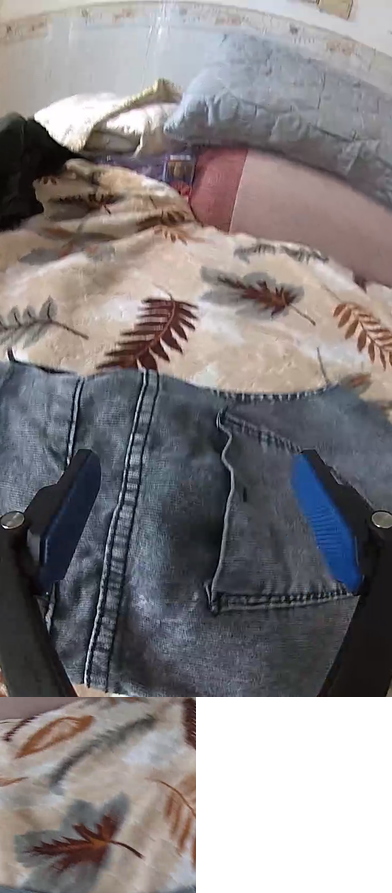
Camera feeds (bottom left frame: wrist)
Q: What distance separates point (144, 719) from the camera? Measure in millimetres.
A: 390 mm.
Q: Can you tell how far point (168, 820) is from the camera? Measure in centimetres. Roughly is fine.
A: 25 cm.
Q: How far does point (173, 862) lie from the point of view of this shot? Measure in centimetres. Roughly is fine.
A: 21 cm.
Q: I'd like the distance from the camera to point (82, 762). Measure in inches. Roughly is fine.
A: 13 in.
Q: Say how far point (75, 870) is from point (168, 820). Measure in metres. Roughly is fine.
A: 0.12 m.
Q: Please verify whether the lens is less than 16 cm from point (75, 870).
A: Nope.
